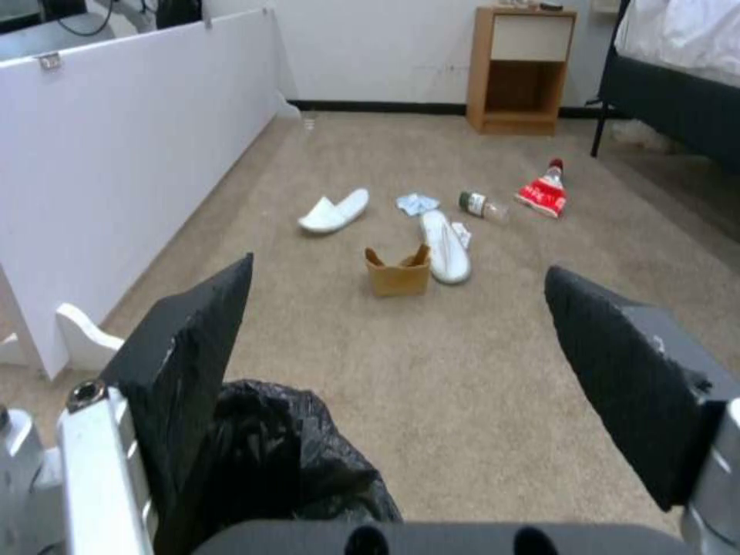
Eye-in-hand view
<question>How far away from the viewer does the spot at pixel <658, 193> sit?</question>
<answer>approx. 55.4 inches</answer>
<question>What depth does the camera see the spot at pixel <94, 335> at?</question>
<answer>approx. 27.4 inches</answer>
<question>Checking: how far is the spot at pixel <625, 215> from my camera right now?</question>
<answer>approx. 50.1 inches</answer>
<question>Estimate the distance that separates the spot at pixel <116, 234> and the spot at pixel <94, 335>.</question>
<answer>approx. 8.4 inches</answer>
